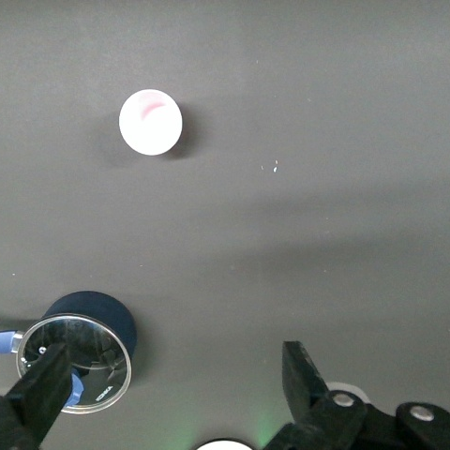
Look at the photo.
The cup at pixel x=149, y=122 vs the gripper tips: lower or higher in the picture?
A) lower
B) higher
B
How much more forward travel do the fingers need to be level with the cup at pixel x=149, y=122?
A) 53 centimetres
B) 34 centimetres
B
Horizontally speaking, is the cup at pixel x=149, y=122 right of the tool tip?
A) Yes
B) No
B
